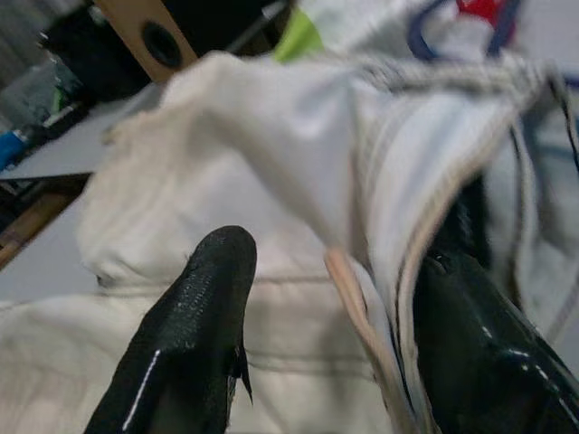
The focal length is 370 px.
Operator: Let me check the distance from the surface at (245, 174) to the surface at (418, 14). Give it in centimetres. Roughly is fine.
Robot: 20
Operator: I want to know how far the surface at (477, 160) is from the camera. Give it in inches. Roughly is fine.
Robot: 3
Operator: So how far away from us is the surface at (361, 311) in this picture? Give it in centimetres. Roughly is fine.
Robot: 7
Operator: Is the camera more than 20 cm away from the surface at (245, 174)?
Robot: No
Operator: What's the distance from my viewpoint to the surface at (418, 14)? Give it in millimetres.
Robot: 253
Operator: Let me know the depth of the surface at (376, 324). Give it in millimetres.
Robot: 72
